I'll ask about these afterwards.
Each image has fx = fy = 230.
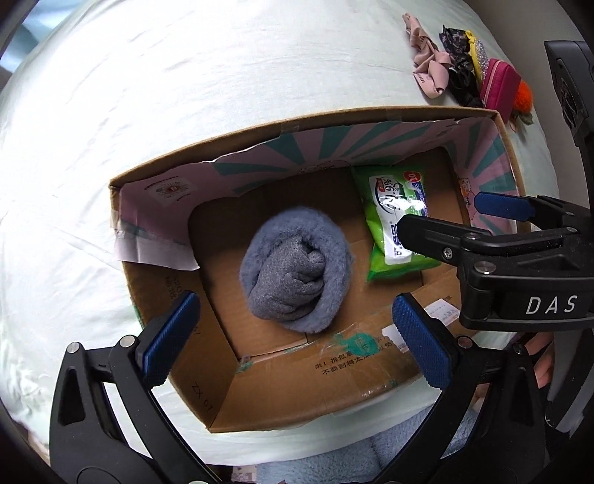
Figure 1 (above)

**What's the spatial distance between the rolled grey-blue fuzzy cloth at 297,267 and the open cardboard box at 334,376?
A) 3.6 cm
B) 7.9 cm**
B

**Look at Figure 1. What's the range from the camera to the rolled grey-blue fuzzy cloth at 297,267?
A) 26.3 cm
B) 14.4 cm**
B

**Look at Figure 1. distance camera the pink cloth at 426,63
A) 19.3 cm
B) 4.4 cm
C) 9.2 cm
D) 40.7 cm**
A

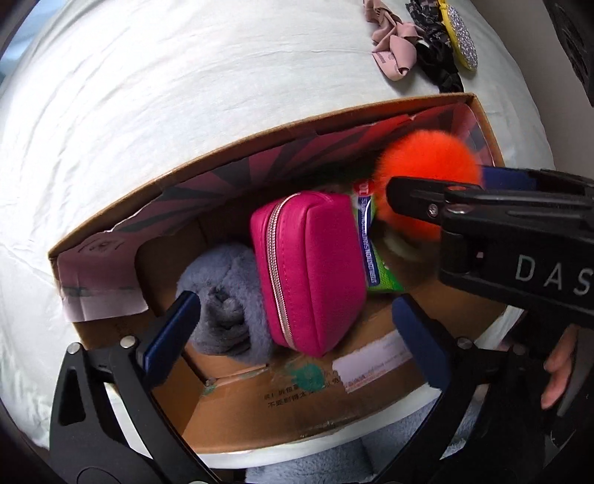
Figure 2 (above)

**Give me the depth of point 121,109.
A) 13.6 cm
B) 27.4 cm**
A

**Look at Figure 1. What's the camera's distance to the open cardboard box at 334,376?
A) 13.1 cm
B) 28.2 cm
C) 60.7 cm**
A

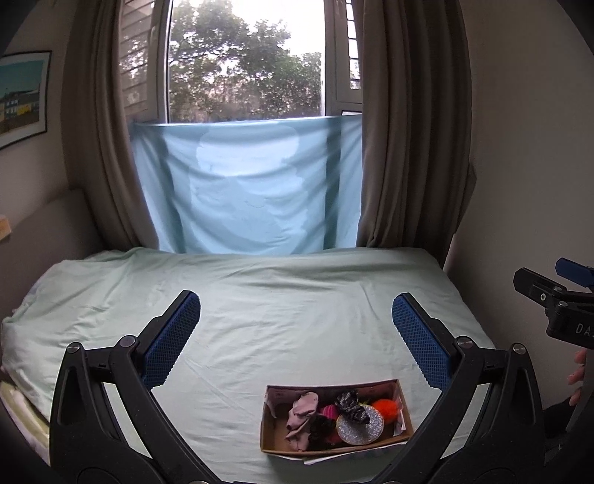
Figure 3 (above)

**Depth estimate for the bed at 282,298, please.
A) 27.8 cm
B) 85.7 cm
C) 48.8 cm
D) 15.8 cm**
B

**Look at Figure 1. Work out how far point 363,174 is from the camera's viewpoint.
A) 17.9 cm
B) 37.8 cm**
A

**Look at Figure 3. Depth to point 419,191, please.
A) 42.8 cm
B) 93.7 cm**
B

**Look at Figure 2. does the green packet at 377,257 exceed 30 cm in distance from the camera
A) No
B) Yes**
A

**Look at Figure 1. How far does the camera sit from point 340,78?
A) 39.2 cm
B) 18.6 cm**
B

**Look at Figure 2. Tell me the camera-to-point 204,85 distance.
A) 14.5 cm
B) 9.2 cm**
A

